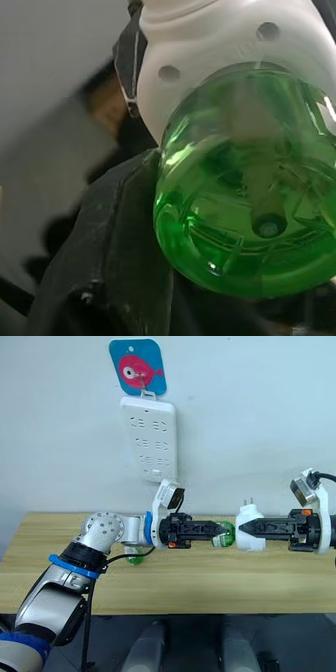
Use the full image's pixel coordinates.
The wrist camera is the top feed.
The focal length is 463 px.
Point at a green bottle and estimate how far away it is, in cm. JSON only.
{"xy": [262, 187], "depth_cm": 8.4}
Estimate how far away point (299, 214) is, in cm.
8.6
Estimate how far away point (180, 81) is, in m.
0.107
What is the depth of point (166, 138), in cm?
9.6
